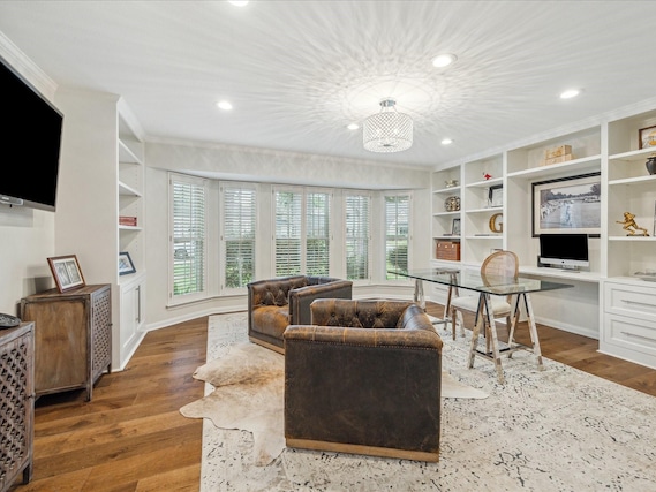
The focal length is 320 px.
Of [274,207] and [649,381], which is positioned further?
[274,207]

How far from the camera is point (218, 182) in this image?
17.0 ft

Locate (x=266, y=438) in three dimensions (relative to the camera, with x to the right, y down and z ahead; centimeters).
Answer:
(-38, 121, 199)

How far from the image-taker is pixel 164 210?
4.48 metres

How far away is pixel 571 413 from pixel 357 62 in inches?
119

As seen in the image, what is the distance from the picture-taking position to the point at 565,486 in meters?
1.61

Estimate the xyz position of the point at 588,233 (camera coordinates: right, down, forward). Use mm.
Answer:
(3273, -159, 3929)

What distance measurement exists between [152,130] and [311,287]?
2878mm

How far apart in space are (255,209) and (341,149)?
1.80 meters

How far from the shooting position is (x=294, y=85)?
2732mm

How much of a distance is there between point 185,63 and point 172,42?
11.3 inches

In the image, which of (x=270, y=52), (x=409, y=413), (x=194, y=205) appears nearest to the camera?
(x=409, y=413)

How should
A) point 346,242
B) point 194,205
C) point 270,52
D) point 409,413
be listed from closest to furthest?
point 409,413
point 270,52
point 194,205
point 346,242

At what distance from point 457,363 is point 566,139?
130 inches

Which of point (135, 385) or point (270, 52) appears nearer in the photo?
point (270, 52)

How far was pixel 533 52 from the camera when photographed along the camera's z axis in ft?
7.30

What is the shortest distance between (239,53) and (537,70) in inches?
90.6

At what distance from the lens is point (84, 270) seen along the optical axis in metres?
2.88

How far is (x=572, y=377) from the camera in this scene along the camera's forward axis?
2.83 m

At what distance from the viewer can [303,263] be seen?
19.1 feet

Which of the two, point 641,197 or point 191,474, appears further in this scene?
point 641,197

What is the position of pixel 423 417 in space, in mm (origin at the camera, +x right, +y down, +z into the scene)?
(522, 936, 1714)

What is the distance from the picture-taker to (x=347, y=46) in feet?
7.10
